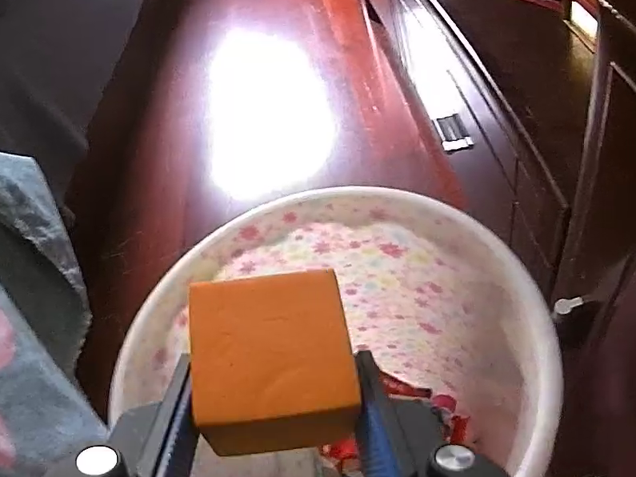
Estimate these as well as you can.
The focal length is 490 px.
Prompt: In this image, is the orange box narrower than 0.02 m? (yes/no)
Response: No

